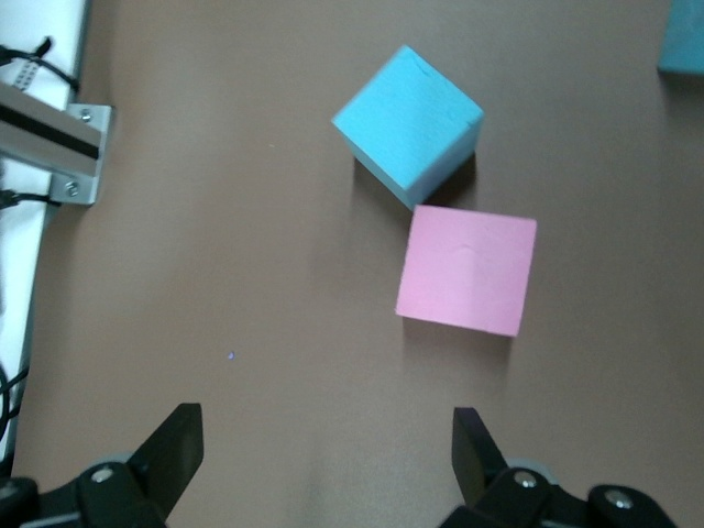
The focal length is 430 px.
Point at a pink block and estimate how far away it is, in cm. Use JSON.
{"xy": [468, 257], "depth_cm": 22.2}
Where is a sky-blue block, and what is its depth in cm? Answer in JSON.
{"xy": [409, 125], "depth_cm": 23.1}
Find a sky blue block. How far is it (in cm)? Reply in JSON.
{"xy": [683, 46], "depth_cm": 24.5}
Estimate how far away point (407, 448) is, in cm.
27.8
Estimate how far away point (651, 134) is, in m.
0.263
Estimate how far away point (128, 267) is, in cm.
33.0
